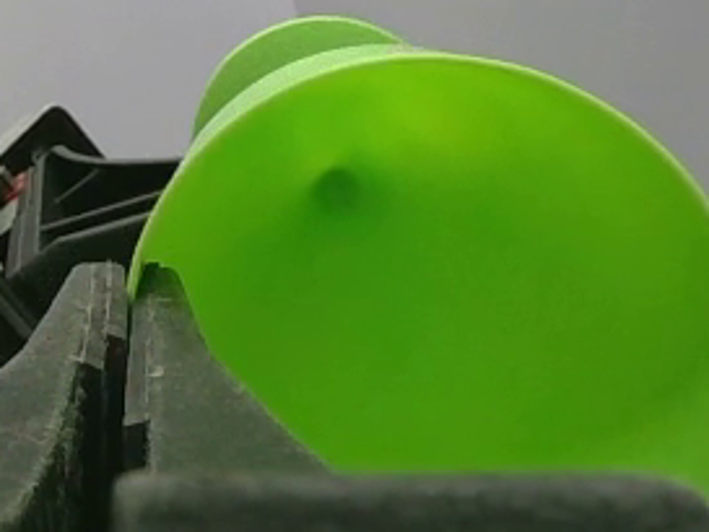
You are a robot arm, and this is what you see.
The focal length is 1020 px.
Tell which is farther away: the spot at pixel (89, 123) or the spot at pixel (289, 367). spot at pixel (89, 123)
Tell which is farther away: the spot at pixel (136, 354) or the spot at pixel (611, 458). spot at pixel (611, 458)
Tell which is farther away: the spot at pixel (367, 141) or the spot at pixel (276, 9). spot at pixel (276, 9)
Please report the distance between the lens and the spot at pixel (302, 208). [m] Digits only. 0.194
